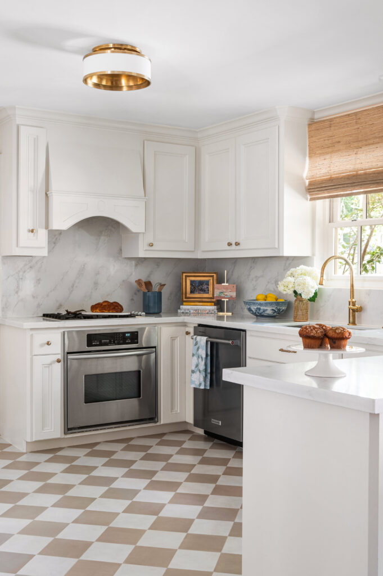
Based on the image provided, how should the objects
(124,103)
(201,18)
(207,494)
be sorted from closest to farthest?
(201,18) → (207,494) → (124,103)

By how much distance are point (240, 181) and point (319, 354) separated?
8.85 ft

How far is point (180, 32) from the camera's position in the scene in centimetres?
282

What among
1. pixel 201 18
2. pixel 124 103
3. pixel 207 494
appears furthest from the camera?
pixel 124 103

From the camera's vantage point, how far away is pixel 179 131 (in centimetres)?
475

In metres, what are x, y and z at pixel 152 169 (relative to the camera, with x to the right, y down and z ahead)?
(-0.31, -0.94, 4.67)

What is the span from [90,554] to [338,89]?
2.98 m

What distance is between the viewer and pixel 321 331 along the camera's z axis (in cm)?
191

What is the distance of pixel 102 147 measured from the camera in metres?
4.45

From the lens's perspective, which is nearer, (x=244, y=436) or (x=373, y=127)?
(x=244, y=436)

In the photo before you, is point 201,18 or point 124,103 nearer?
point 201,18

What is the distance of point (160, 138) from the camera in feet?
15.5

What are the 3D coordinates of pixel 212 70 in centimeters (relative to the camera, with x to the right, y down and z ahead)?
(12, -123, 335)

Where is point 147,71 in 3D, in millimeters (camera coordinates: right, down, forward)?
(-231, -1122, 3059)

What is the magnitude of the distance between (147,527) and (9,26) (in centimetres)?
246

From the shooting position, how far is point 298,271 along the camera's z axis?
13.3ft

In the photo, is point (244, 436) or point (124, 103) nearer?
point (244, 436)

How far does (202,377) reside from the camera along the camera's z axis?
4.19 meters

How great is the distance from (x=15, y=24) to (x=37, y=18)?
134 mm

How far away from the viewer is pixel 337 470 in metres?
1.75

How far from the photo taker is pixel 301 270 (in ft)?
13.3

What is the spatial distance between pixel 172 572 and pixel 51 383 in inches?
74.1

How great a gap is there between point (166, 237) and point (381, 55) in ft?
7.14
